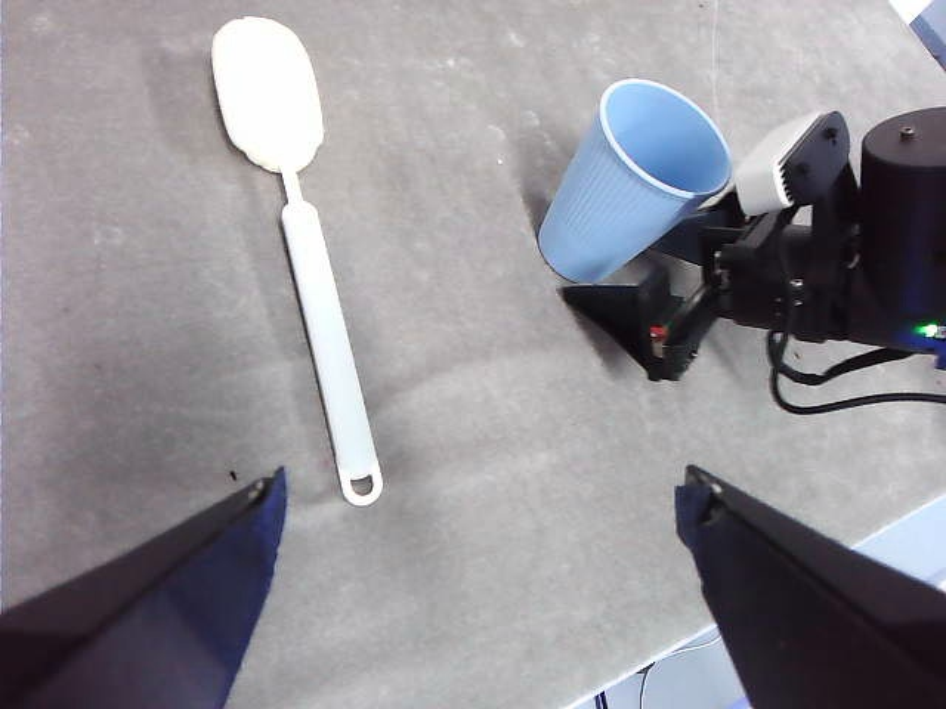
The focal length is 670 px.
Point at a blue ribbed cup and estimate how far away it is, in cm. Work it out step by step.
Location: (652, 158)
Endpoints: (540, 236), (701, 110)
Span in the image = √((701 - 540)² + (236 - 110)²) = 204 px
True span ≈ 11.9 cm
Distance from the camera = focal length · true span / span in the image = 670 · 11.9 / 204 = 39.1 cm
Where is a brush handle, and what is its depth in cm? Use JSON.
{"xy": [356, 458], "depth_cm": 32.5}
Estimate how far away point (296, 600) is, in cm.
29.3
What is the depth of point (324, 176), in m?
0.41
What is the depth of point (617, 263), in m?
0.43
